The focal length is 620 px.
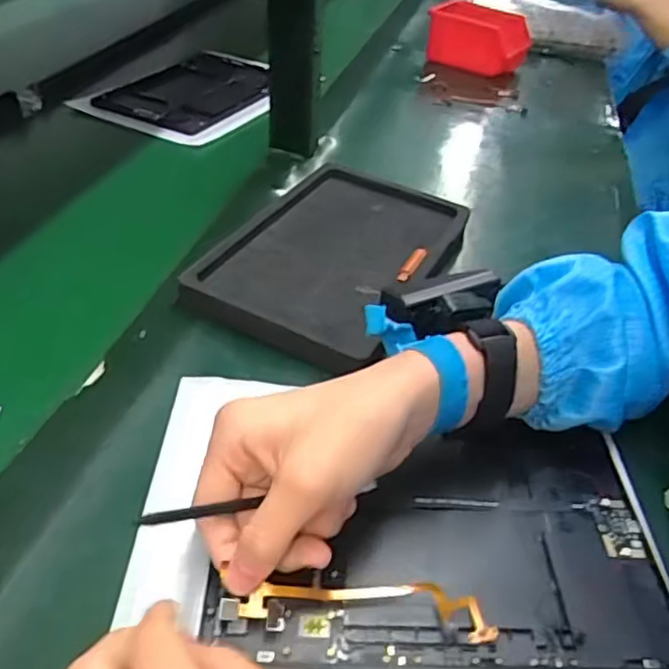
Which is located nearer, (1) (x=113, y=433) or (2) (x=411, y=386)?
(2) (x=411, y=386)

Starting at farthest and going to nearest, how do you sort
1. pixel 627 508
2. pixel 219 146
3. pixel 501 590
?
pixel 219 146 > pixel 627 508 > pixel 501 590

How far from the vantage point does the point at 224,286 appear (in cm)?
46.2

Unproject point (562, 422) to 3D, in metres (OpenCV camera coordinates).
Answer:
(0.135, 0.052, 0.366)

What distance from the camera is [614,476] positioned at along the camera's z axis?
377mm

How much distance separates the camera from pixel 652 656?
297 mm

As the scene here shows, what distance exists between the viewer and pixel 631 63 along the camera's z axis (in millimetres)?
1079

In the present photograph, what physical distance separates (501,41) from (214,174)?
475 mm

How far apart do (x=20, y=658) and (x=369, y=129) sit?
2.142 feet

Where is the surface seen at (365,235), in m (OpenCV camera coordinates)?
(0.027, -0.088, 0.554)

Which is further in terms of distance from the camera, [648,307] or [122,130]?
[122,130]

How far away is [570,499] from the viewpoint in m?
0.364

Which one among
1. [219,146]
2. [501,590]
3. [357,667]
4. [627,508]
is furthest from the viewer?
[219,146]

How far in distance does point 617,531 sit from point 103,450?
29.7cm

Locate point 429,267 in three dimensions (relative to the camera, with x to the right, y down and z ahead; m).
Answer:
(0.078, -0.055, 0.511)

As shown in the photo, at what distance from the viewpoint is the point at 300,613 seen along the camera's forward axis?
0.301 metres

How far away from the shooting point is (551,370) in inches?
14.00

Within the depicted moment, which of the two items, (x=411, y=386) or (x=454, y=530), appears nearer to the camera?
(x=411, y=386)

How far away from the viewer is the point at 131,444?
14.49 inches

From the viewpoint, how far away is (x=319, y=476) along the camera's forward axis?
0.274 m

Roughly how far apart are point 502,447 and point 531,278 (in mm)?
110

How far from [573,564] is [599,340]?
12.3 centimetres

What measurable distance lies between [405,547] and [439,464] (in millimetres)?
71
